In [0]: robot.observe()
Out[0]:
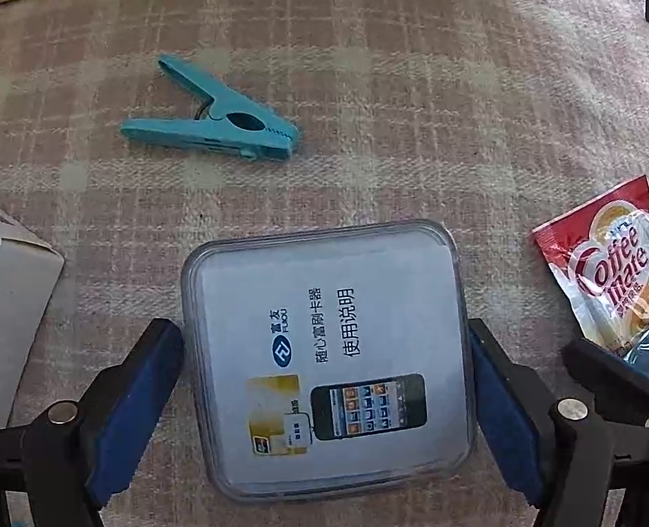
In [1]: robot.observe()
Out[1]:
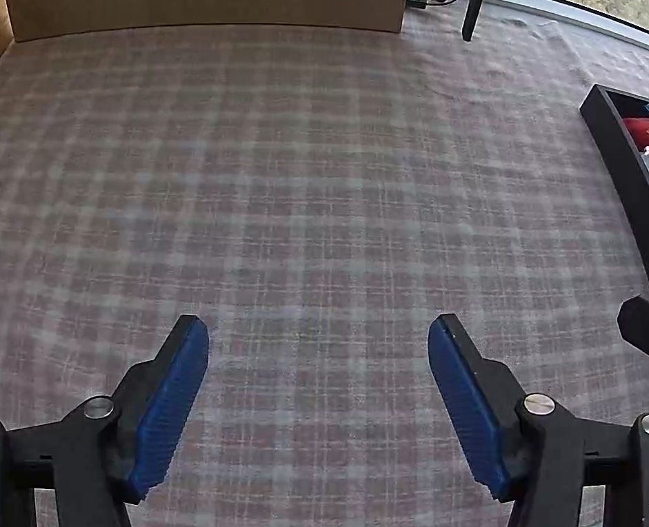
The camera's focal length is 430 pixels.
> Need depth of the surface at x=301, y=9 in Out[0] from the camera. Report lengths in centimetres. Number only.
11.7
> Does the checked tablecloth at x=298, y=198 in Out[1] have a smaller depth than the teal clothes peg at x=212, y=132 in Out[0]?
no
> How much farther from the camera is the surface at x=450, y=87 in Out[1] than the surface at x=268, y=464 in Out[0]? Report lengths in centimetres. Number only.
34.8
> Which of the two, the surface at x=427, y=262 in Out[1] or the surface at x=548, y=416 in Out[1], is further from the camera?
surface at x=427, y=262 in Out[1]
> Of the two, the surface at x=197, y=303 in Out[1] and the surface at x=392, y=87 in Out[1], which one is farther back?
surface at x=392, y=87 in Out[1]
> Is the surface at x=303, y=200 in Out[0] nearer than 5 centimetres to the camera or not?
no
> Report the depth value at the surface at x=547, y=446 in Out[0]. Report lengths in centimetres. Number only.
6.6
